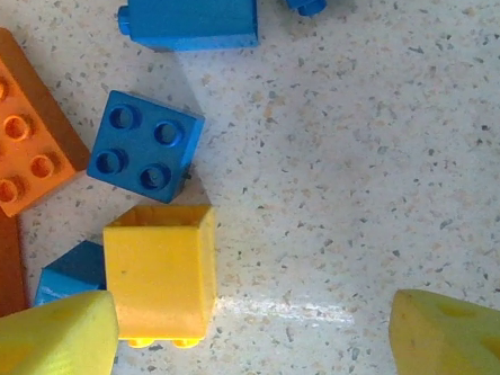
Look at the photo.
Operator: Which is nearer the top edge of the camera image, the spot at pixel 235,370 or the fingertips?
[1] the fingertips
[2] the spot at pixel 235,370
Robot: [1]
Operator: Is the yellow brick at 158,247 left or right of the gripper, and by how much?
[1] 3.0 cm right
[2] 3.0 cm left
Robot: [2]
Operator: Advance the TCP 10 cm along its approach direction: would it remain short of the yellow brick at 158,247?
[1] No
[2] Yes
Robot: [1]
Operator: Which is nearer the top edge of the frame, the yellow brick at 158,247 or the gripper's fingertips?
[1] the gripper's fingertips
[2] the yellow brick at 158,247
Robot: [2]
